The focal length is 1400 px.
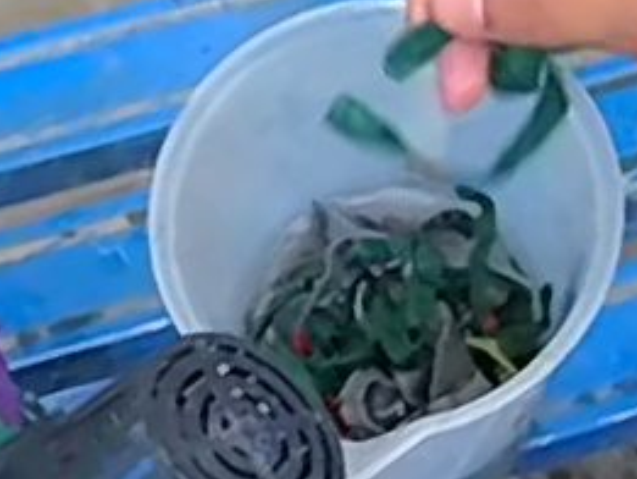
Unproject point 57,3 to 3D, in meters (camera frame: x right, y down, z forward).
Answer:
(-0.302, -0.271, 1.669)

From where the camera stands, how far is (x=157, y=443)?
0.310m

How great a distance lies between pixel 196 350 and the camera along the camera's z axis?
33.5cm

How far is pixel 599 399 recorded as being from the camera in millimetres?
632

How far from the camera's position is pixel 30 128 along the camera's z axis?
696mm

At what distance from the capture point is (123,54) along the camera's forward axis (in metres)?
0.710

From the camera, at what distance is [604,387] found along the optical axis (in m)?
0.632

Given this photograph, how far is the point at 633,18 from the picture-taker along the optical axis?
1.146 feet

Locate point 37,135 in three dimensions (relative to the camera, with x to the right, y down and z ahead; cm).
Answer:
(-13.6, -5.0, 69.6)

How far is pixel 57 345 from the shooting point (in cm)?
66.1

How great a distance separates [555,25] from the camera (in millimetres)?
362

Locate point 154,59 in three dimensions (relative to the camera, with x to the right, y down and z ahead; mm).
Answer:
(-80, -88, 707)
